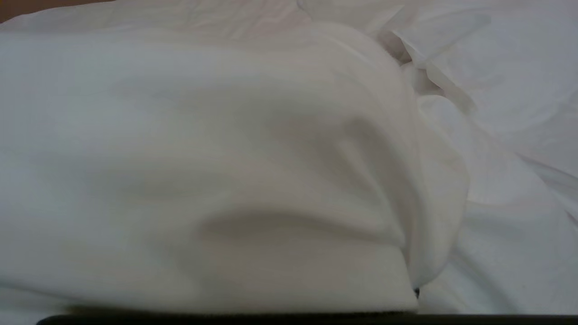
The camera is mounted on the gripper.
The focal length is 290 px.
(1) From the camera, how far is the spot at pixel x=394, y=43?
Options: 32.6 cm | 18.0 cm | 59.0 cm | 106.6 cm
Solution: 59.0 cm
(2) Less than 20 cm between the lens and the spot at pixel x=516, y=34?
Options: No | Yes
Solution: No
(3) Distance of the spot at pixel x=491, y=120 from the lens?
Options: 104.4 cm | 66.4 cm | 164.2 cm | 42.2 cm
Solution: 42.2 cm
